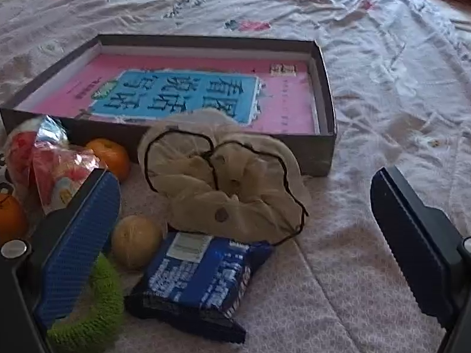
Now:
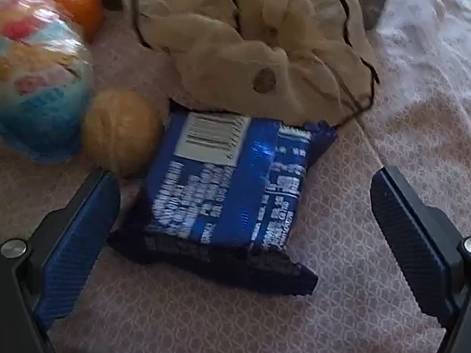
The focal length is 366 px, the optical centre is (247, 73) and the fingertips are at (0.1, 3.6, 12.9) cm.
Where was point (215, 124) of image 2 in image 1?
[191, 239]
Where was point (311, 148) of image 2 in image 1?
[249, 255]
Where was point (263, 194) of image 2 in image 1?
[213, 278]
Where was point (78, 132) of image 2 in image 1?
[109, 239]
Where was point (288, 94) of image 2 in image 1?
[238, 223]
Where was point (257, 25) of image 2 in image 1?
[226, 178]
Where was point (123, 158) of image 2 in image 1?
[135, 257]
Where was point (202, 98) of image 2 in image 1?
[186, 224]
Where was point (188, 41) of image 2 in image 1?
[178, 190]
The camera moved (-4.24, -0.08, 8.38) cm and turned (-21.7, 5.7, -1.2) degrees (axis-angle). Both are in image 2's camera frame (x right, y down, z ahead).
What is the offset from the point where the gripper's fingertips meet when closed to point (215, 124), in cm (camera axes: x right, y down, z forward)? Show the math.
Same point in image 1: (191, 239)
Lens distortion: too large to triangulate
Depth by eye ~ 12.8 cm
Right of the camera = (x - centre x) * depth / focal length = (215 - 247) * 12.8 / 366 = -1.1 cm
Down from the camera = (y - centre y) * depth / focal length = (124 - 73) * 12.8 / 366 = 1.8 cm
From the fingertips = (right, down, depth) - fingertips = (-1.1, 1.8, 12.8) - (0.1, 3.6, 12.9) = (-1.2, -1.8, -0.1) cm
Between the fingers? maybe
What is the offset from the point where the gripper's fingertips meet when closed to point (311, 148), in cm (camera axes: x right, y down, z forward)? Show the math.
Same point in image 1: (249, 255)
Lens distortion: noticeable, but triangulation still works here
With the camera's turn undone = (249, 255) rotated by (21.7, -5.7, 1.2) degrees = (212, 103)
Shift in x = 212 - 311 = -99 px
Pixels from centre = 212 - 247 = -35 px
Depth = (focal length * move right - pixels from centre * move ahead) / shift = (366 * (-4.24) - (-35) * 8.38) / (-99) = (-1551.84 - (-293.3)) / (-99) = -1258.54 / (-99) = 12.7 cm
Right of the camera = (x - centre x) * depth / focal length = (311 - 247) * 12.7 / 366 = 2.2 cm
Down from the camera = (y - centre y) * depth / focal length = (148 - 73) * 12.7 / 366 = 2.6 cm
From the fingertips = (right, down, depth) - fingertips = (2.2, 2.6, 12.7) - (0.1, 3.6, 12.9) = (2.1, -1.0, -0.2) cm
Between the fingers? maybe
